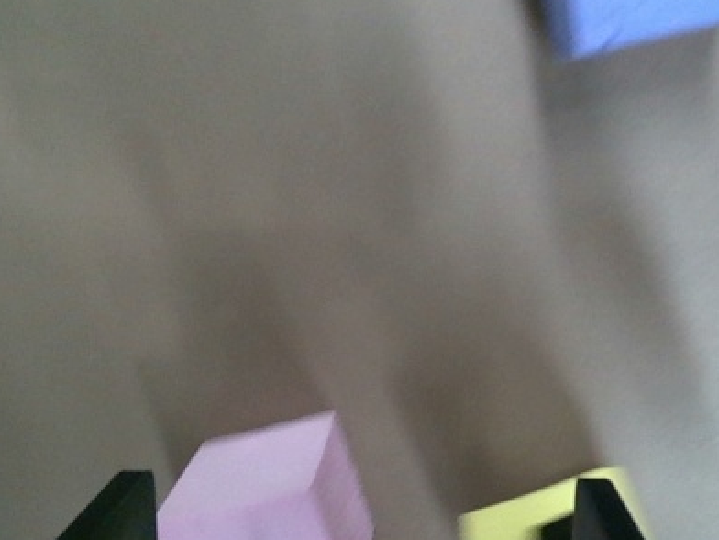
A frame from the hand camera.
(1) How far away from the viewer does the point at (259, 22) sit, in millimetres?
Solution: 275 mm
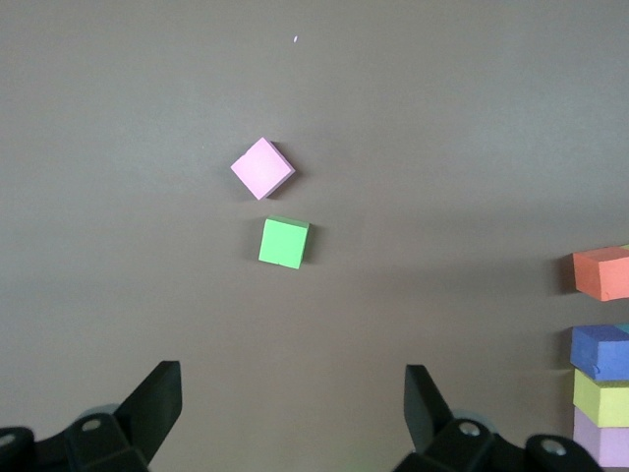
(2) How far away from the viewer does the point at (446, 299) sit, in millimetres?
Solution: 602 mm
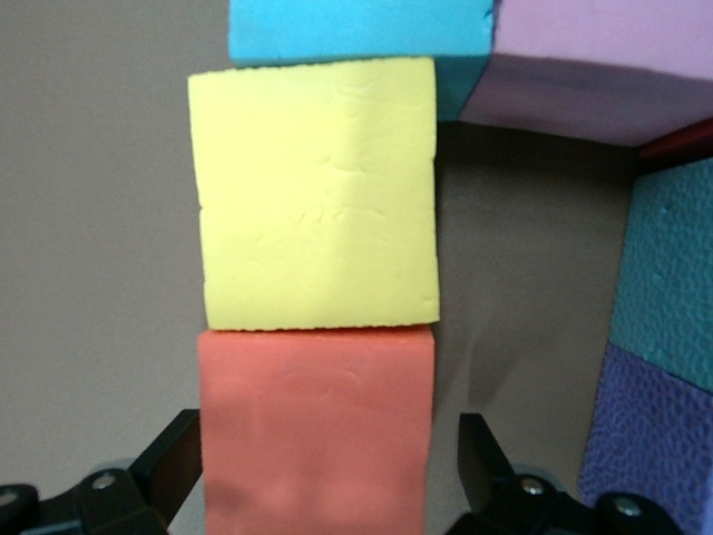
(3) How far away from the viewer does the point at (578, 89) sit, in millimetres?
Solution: 109 mm
